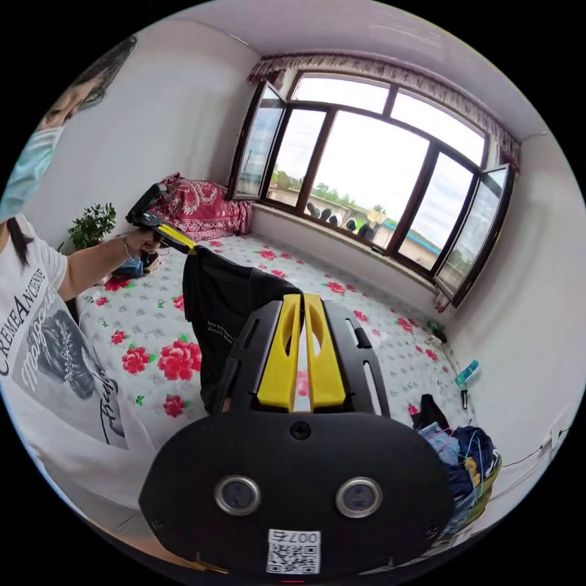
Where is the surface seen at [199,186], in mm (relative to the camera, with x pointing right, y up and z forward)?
(-834, 1012, 1191)

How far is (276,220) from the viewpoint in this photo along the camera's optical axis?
67.40 inches

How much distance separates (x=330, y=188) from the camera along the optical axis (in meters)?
1.573

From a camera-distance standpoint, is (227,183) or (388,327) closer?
(388,327)

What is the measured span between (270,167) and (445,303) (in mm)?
2350

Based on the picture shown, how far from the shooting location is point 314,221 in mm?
1773

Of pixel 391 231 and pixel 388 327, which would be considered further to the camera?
pixel 391 231

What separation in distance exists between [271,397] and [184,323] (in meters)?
0.784

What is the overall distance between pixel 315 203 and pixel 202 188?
1.177 m

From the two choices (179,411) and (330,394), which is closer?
(330,394)

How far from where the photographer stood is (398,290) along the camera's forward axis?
1.547 m

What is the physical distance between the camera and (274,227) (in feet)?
5.796

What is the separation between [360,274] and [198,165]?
205.7 cm

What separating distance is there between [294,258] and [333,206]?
0.725 metres

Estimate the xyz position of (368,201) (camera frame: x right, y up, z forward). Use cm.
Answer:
(76.5, 100.6, 148.2)

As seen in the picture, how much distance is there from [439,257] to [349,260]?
1000 mm

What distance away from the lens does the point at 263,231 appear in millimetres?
1837

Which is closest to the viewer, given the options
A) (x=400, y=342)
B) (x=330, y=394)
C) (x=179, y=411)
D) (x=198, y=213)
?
(x=330, y=394)

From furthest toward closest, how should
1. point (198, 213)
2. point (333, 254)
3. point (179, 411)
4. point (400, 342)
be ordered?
point (333, 254), point (198, 213), point (400, 342), point (179, 411)

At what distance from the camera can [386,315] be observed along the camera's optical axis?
1330mm

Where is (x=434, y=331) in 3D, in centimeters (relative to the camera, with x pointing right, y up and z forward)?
(141.7, -30.5, 137.1)

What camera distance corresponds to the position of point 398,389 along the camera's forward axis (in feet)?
2.395

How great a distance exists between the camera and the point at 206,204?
130.8 centimetres
